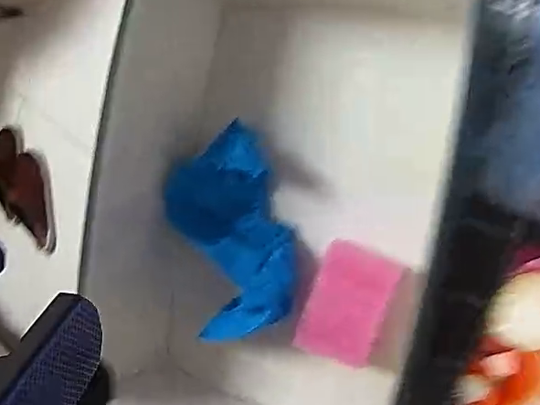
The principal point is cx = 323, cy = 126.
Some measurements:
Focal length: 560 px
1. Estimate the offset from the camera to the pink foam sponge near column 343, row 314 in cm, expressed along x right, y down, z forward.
(0.7, 10.4, 31.7)
